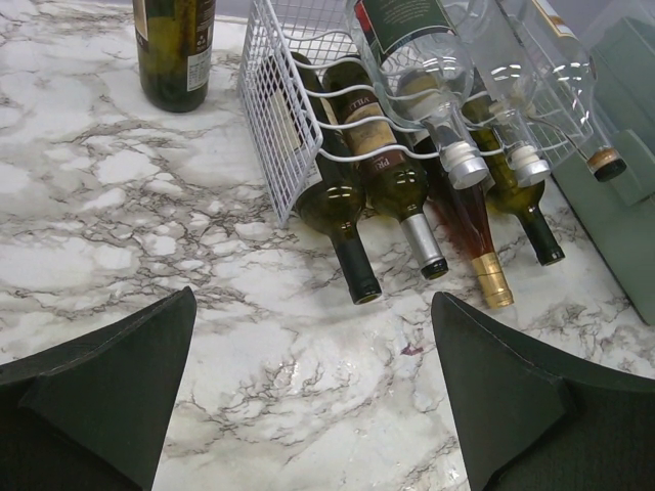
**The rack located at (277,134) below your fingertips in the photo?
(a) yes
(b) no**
b

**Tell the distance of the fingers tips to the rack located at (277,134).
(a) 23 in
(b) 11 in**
b

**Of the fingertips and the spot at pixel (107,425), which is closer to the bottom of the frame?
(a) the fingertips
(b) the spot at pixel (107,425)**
b

